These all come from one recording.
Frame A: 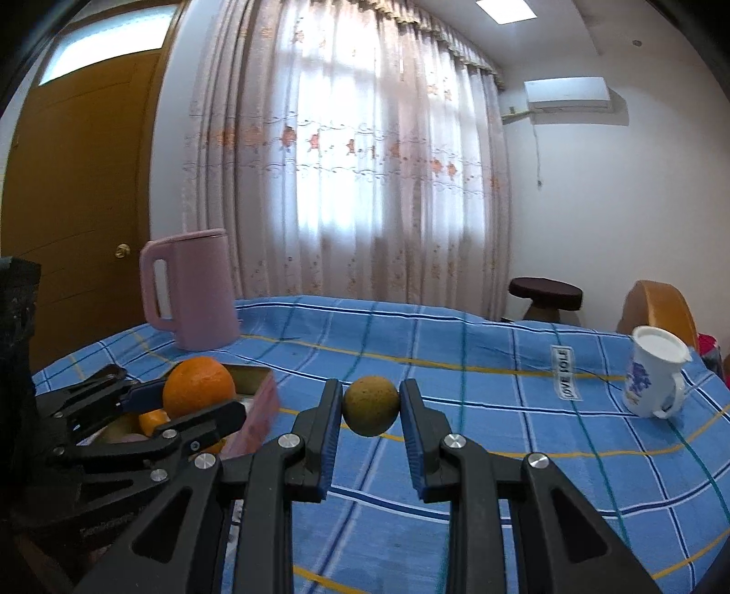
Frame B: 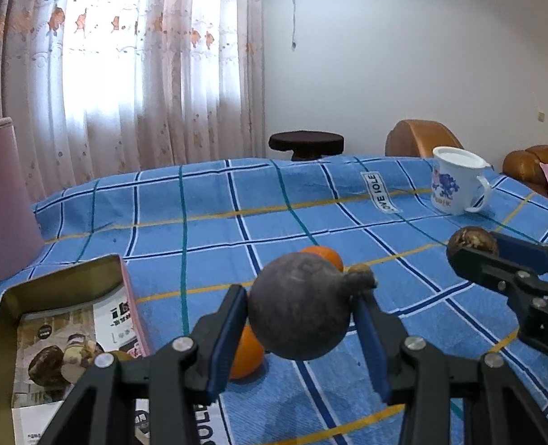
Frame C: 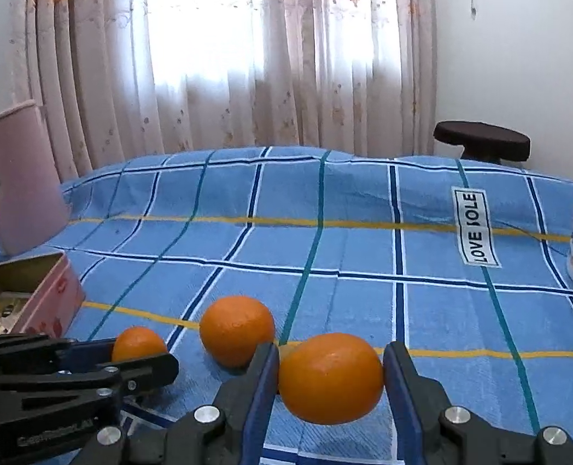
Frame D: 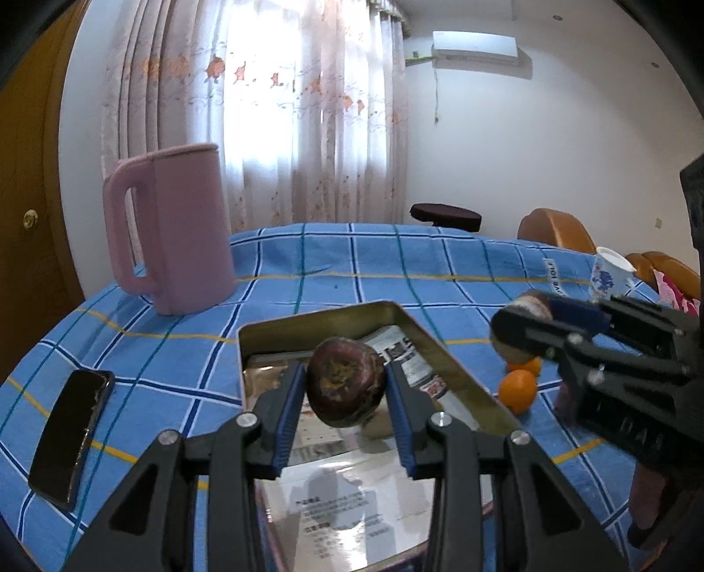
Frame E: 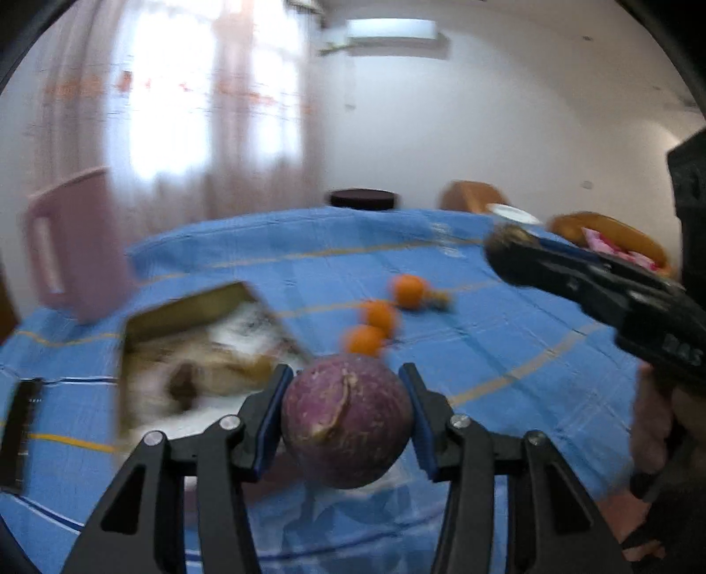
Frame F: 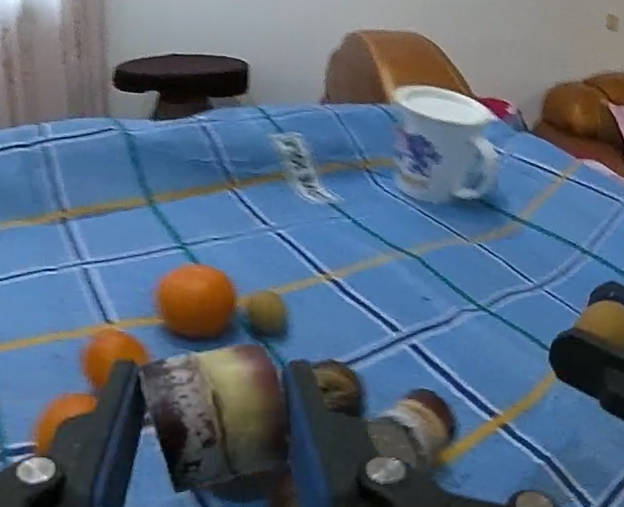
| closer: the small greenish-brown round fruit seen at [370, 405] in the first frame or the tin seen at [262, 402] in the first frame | small greenish-brown round fruit |
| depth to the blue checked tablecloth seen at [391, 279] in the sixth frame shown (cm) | 36.2 |
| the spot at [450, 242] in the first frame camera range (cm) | 180.0 |
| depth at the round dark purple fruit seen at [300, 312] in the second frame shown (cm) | 10.0 |
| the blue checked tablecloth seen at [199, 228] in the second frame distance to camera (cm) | 36.7 |
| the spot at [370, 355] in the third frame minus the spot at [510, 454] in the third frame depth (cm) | 5.7 |
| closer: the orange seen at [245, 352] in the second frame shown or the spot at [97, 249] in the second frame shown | orange seen at [245, 352] in the second frame shown |
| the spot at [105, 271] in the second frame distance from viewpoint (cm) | 23.0 |
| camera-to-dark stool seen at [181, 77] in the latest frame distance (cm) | 194.1 |
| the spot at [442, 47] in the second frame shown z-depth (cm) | 174.8 |
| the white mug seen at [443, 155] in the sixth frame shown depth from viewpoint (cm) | 47.2 |
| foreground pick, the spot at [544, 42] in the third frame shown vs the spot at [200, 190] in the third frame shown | spot at [200, 190] in the third frame shown |
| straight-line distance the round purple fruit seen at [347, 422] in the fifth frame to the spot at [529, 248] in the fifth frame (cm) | 10.4 |
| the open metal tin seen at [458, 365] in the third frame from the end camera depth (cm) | 17.9 |
